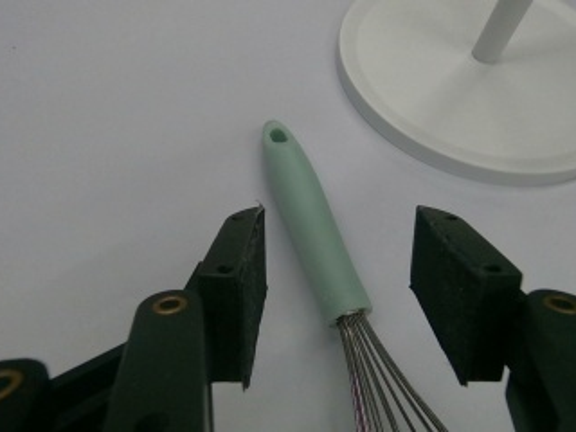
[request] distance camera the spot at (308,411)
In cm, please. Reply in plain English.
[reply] The spot at (308,411) sits 16.4 centimetres from the camera.
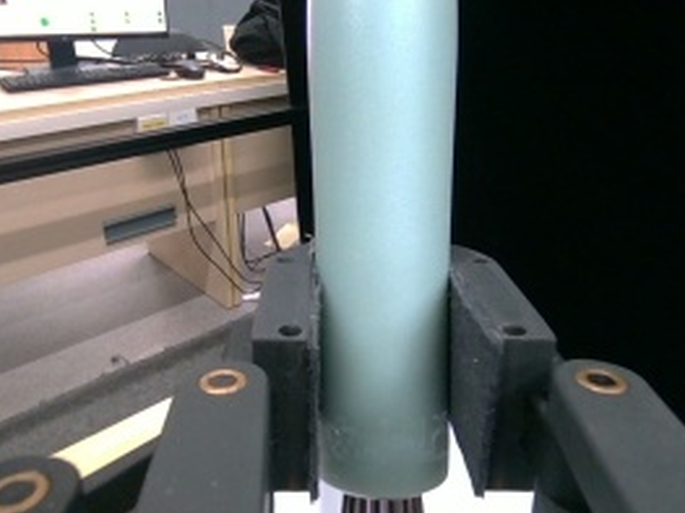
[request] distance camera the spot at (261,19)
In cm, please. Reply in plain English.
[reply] The spot at (261,19) sits 178.1 centimetres from the camera.
